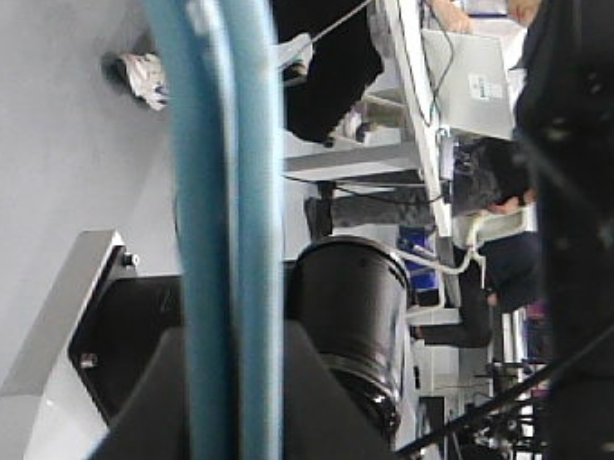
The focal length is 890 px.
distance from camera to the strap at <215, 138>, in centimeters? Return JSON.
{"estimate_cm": 7.9}

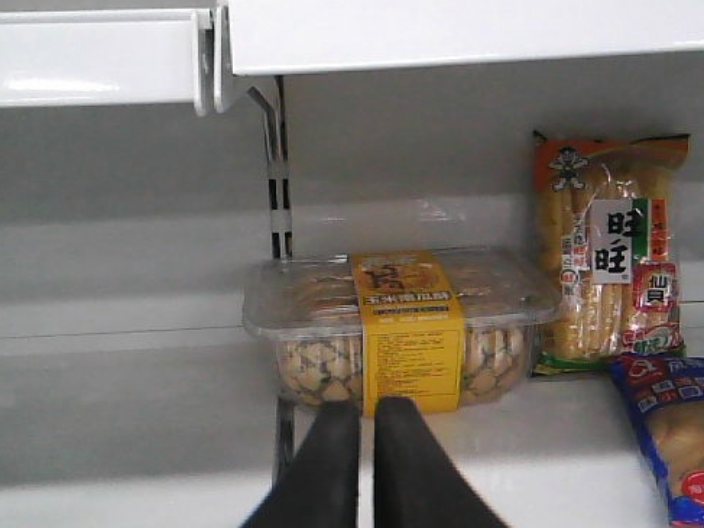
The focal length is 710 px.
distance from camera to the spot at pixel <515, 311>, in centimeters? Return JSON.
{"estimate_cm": 51.1}

